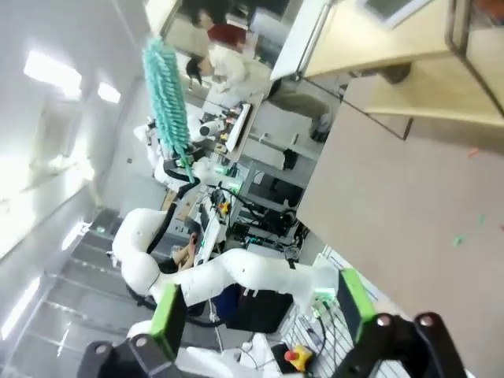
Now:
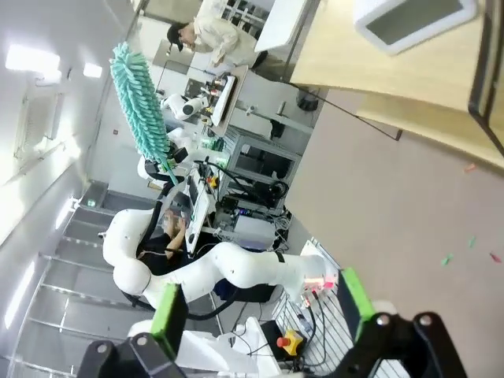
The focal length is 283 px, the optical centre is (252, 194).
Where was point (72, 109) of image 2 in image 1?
[88, 131]
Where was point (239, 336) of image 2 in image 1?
[245, 352]
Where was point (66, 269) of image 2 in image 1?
[70, 290]
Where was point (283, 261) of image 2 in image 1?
[294, 267]
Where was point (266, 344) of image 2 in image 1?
[273, 360]
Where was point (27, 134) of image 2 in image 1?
[43, 147]
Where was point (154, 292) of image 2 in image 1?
[161, 290]
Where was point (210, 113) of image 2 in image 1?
[225, 140]
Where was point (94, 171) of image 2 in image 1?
[106, 197]
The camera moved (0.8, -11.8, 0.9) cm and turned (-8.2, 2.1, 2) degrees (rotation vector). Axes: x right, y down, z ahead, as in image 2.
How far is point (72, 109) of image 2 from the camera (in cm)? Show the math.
Same point in image 1: (88, 131)
Lens distortion: too large to triangulate
Estimated depth: about 316.3 cm
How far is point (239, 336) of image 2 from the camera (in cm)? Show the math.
Same point in image 1: (245, 352)
Lens distortion: too large to triangulate
Estimated depth: about 116.1 cm
